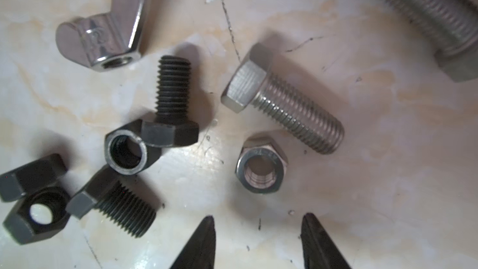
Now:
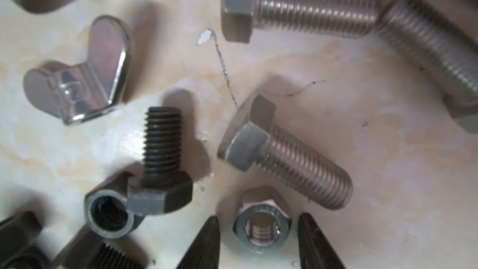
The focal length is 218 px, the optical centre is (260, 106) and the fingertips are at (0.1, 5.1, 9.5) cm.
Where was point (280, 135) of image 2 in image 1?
[277, 82]
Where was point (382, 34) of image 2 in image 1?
out of view
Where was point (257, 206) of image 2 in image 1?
[256, 149]
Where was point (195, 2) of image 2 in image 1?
out of view
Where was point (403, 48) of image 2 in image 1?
[393, 1]
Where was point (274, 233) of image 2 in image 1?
[271, 179]
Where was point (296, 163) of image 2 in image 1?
[290, 107]
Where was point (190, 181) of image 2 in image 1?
[197, 127]
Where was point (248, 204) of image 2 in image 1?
[248, 149]
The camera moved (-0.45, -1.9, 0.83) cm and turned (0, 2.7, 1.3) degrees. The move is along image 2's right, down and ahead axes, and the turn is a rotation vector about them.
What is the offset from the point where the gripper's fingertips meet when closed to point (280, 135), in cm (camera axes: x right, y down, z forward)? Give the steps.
Match in image 1: (277, 82)
Lens distortion: small
Without the rotation = (277, 82) rotated by (0, -2.7, -1.3) degrees = (266, 82)
Shift in y = 82 - 135 = -53 px
Pixels from centre = 82 - 106 = -24 px
Depth = (focal length · move down - pixels from centre · move ahead) / shift = (218 · (-1.9) - (-24) · 0.83) / (-53) = (-414.2 - (-19.92)) / (-53) = -394.28 / (-53) = 7.4 cm
Right of the camera = (x - centre x) · depth / focal length = (280 - 260) · 7.4 / 218 = 0.7 cm
Down from the camera = (y - centre y) · depth / focal length = (135 - 106) · 7.4 / 218 = 1.0 cm
Offset = (right, down, depth) - fingertips = (0.7, 1.0, 7.4) - (0.1, 5.1, 9.5) = (0.6, -4.1, -2.1) cm
Would the fingertips close on that exact spot? no
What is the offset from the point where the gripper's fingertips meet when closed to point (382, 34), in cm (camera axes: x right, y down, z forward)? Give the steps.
Match in image 1: out of view, so can't triangulate
Depth by eye ≈ 7.8 cm
Right of the camera ≈ 4.4 cm
Down from the camera ≈ -2.4 cm
Offset = (right, down, depth) - fingertips = (4.4, -2.4, 7.8) - (0.1, 5.1, 9.5) = (4.3, -7.5, -1.7) cm
Would the fingertips close on that exact spot? no
